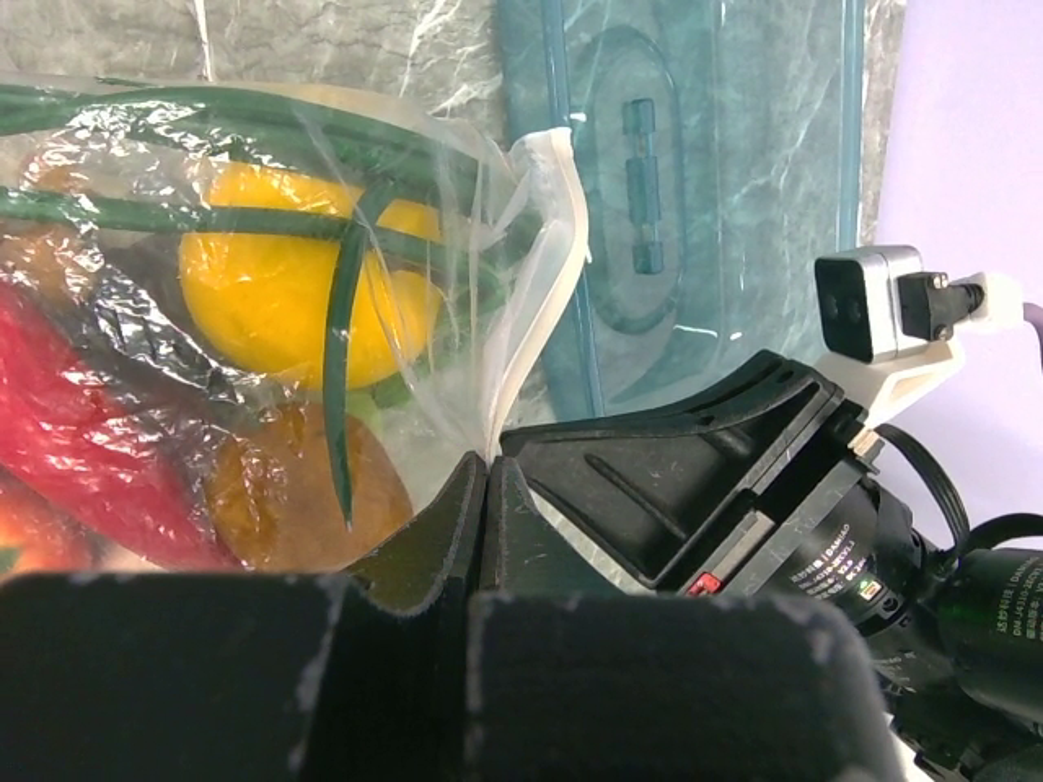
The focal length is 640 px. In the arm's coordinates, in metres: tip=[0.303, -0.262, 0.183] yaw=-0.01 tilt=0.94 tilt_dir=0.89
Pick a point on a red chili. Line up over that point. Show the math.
Red chili: at (70, 440)
Where the gripper would land: (281, 386)
Offset right in the image ≈ -0.071 m
Offset up in the image ≈ -0.012 m
Image right, in the arm's axes = (cos(yaw), sin(yaw)) = (cos(-0.01), sin(-0.01)) = (1.000, -0.010)
Image up, in the arm's axes = (-sin(yaw), cos(yaw)) = (0.010, 1.000)
Move = offset right × image right + offset up × image up = -0.071 × (1.000, -0.010) + (-0.012) × (0.010, 1.000) = (-0.071, -0.011) m
Goal = tip + move = (0.303, -0.262) + (-0.071, -0.011) = (0.232, -0.273) m
Distance to move = √((-0.071)² + (-0.011)²) = 0.072 m
Lined up already (within 0.02 m)? 0.072 ≥ 0.02, so no
